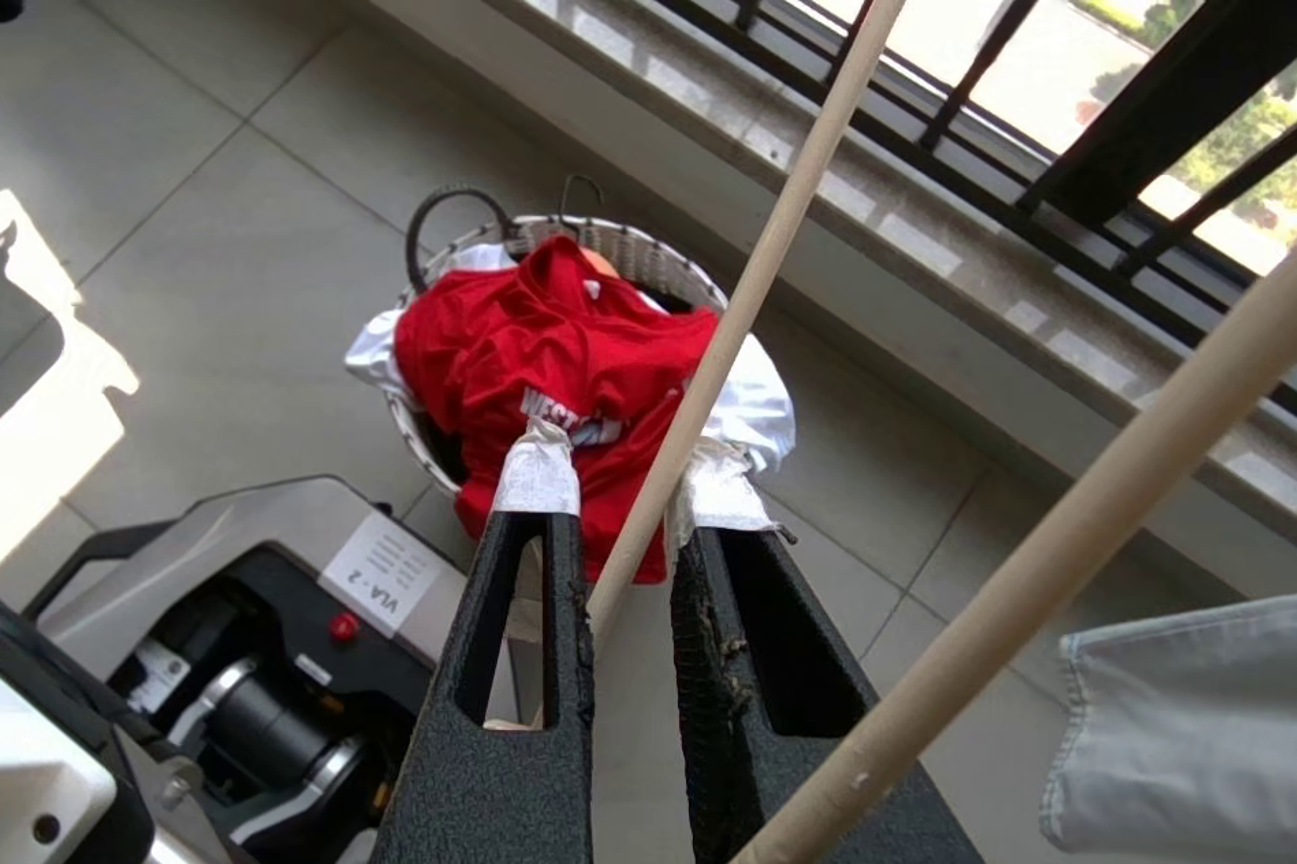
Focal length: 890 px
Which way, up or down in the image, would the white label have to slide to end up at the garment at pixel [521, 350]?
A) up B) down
A) up
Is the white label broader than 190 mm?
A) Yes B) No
B) No
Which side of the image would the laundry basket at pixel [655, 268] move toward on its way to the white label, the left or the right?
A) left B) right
A) left
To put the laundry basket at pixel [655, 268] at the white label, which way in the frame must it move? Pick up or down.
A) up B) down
B) down
